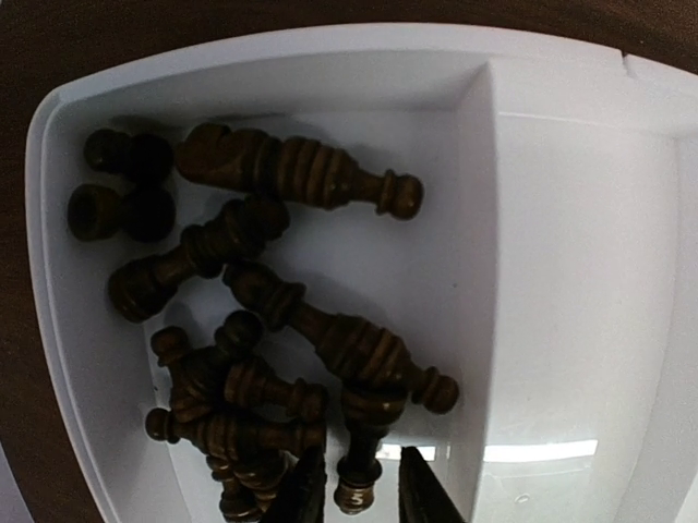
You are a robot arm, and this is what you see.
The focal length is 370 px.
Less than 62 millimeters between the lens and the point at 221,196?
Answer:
no
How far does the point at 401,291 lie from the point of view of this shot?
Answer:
around 98 millimeters
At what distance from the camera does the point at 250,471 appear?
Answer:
around 93 millimeters
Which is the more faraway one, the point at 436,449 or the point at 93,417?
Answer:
the point at 436,449
